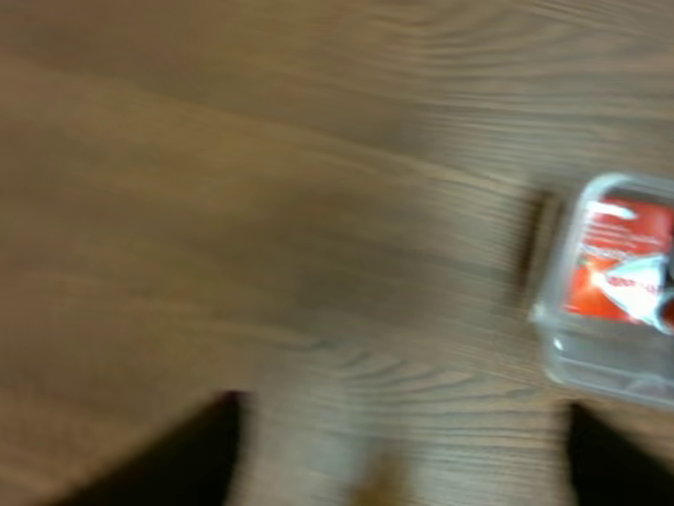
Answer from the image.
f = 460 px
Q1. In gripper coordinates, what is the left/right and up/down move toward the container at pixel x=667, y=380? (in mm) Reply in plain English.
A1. To center the container at pixel x=667, y=380 on the tool axis, the gripper moves 219 millimeters to the right and 185 millimeters down.

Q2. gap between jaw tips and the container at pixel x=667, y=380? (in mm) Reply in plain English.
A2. The fingertips are 361 millimeters from the container at pixel x=667, y=380.

